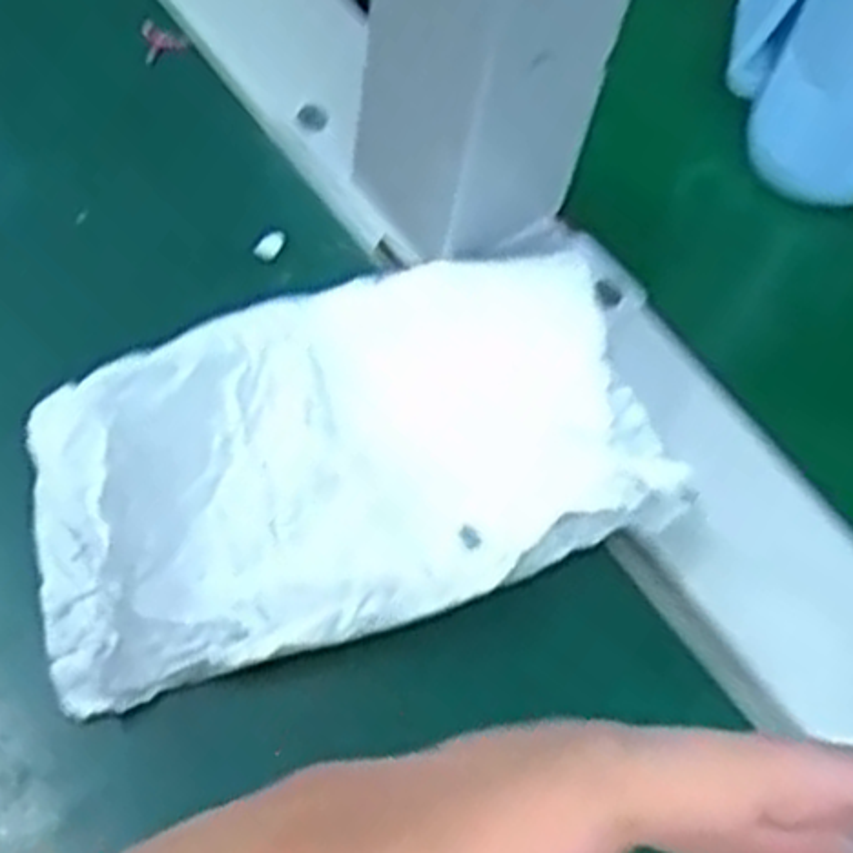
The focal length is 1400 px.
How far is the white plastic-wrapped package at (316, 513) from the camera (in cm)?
31.1
